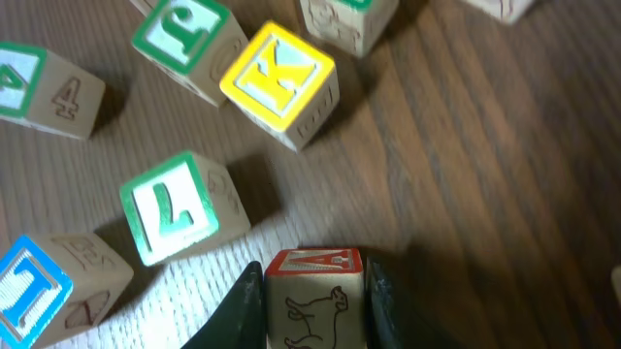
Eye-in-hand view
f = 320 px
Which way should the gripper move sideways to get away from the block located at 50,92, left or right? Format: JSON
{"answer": "right"}

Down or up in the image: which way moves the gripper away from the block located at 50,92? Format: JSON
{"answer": "down"}

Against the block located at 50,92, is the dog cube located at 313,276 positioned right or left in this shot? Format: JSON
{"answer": "right"}

